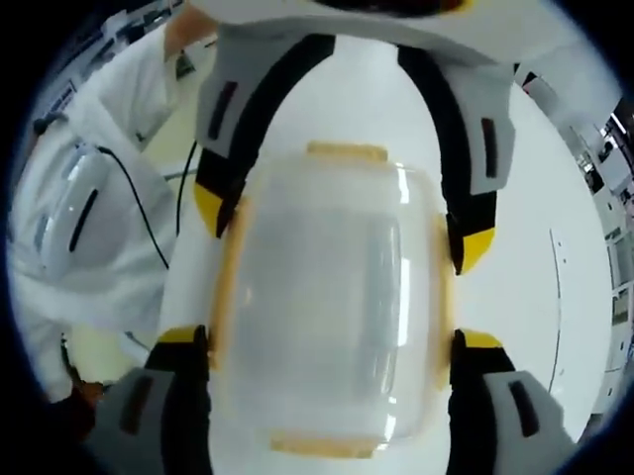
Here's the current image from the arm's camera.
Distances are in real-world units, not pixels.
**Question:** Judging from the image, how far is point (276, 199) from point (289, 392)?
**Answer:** Approx. 20 cm.

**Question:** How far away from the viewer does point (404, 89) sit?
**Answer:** Approx. 32 cm.

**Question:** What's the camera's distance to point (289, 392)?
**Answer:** Approx. 15 cm.

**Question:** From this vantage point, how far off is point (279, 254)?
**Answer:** Approx. 20 cm.

